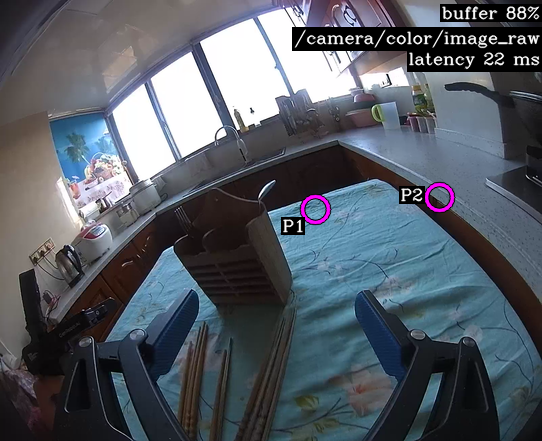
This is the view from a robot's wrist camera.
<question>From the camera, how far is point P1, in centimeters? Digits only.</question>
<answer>53.5</answer>
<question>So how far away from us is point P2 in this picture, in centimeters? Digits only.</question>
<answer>30.8</answer>
